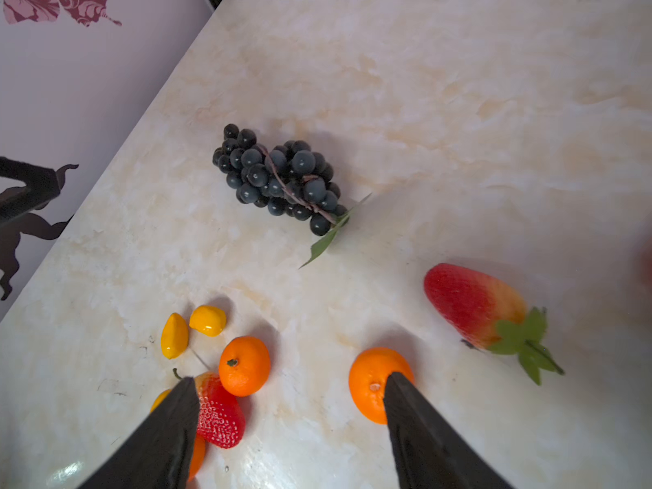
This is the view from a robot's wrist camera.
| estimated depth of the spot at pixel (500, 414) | 188 mm |
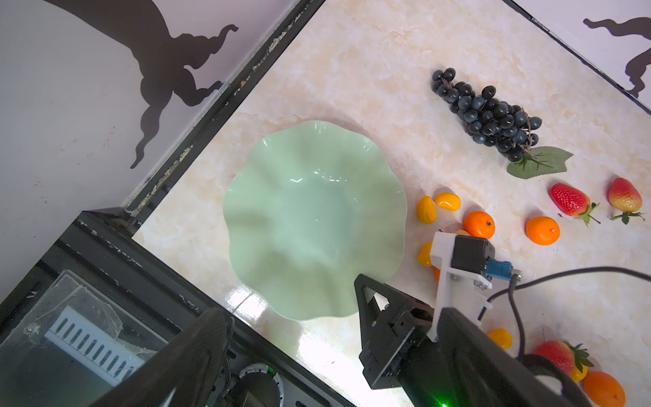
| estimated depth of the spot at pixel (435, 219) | 343 mm |
